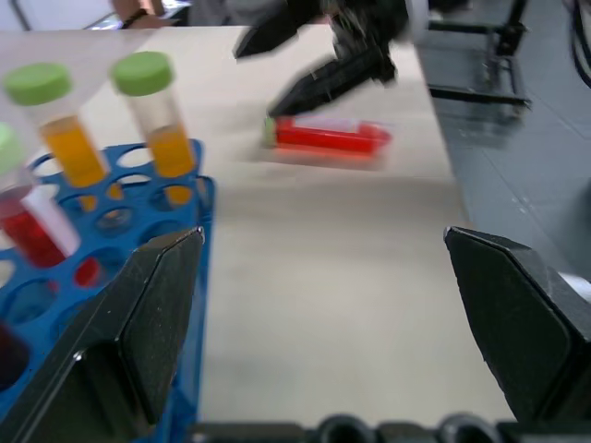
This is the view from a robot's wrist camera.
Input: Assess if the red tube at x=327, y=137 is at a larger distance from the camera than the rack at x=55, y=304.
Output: yes
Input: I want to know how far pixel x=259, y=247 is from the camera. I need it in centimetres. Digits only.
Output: 25.8
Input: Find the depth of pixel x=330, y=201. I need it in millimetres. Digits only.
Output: 288
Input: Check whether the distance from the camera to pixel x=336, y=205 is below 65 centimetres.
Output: yes
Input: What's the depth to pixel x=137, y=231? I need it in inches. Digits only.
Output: 8.5
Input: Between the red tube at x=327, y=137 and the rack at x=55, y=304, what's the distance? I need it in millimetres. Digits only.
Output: 234
